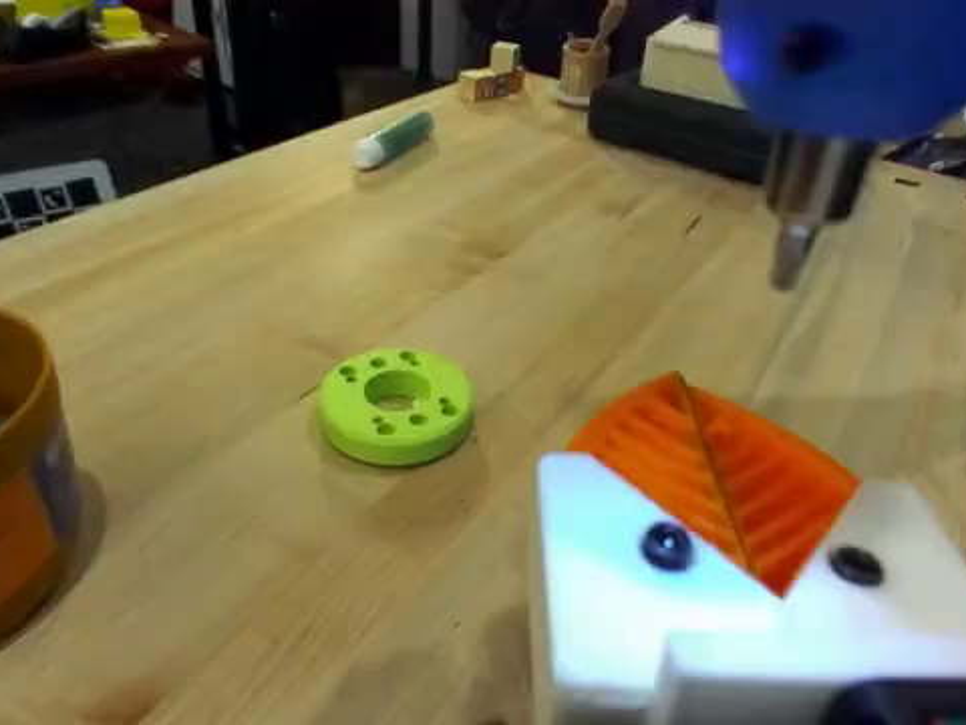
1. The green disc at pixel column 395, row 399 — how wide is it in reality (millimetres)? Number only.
83
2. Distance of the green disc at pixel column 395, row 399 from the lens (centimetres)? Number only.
43.8
